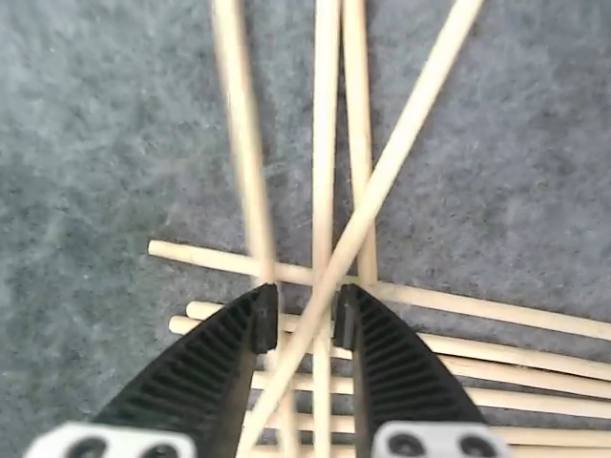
Estimate the distance from the camera to the spot at pixel (184, 192).
Options: 2 inches | 5 inches
=> 5 inches
Let me know the depth of the loose wooden chopsticks at (324, 142).
Options: 5 inches | 8 inches
=> 5 inches
From where this photo was taken, how far away is the spot at pixel (99, 341)?
Options: 3 inches | 6 inches
=> 6 inches
Depth reading at the spot at pixel (327, 63)?
Options: 3 inches | 5 inches
=> 5 inches
Work out how far the spot at pixel (187, 269) is from the camera's viewpoint.
Options: 9 inches | 15 inches | 6 inches | 23 inches
=> 6 inches
